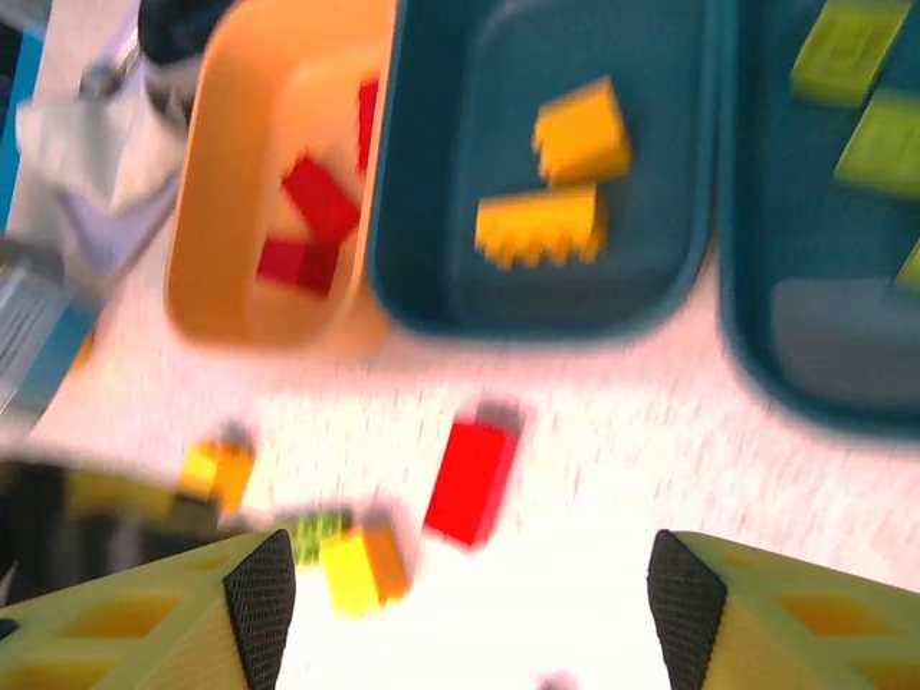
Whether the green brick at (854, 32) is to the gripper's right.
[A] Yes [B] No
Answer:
A
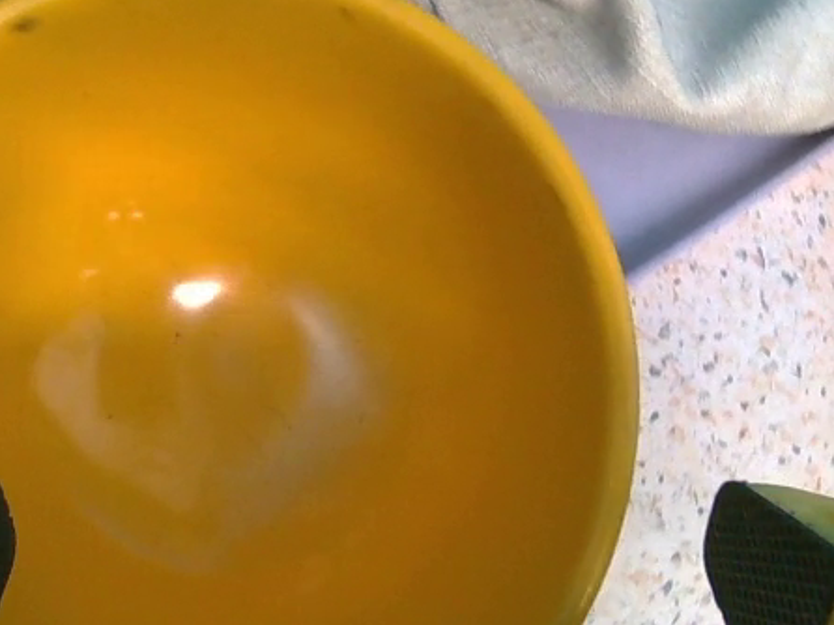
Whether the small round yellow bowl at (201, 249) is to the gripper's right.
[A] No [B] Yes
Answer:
A
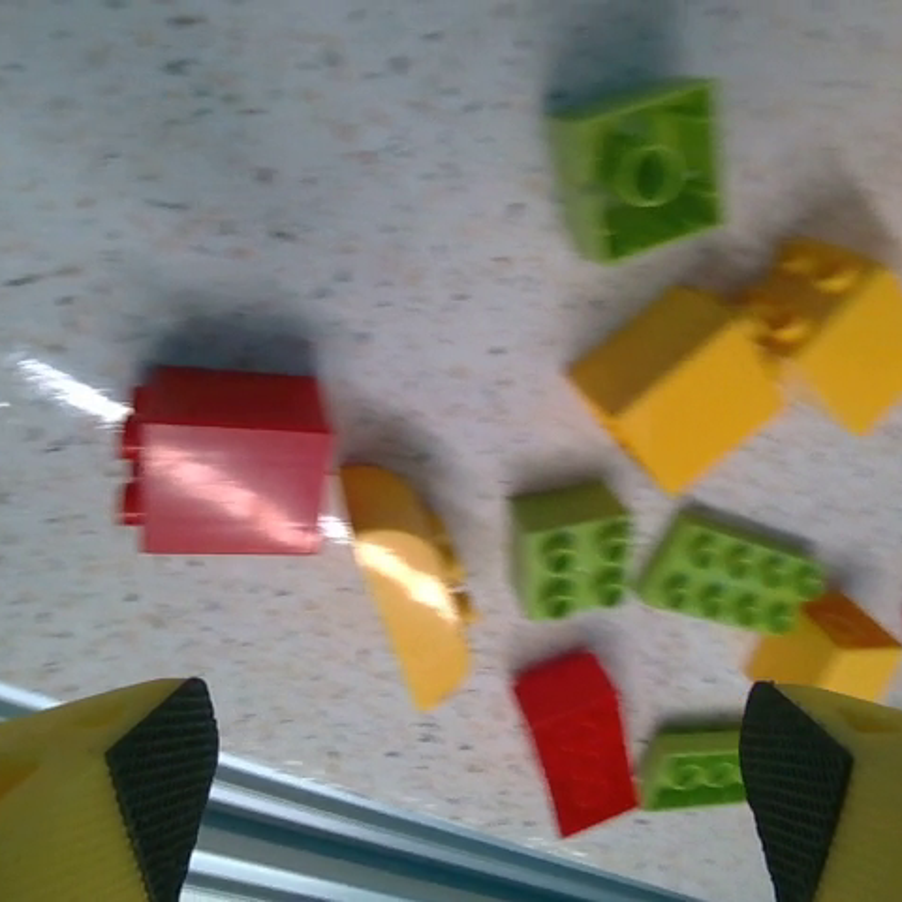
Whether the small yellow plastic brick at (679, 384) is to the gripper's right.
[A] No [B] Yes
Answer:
B
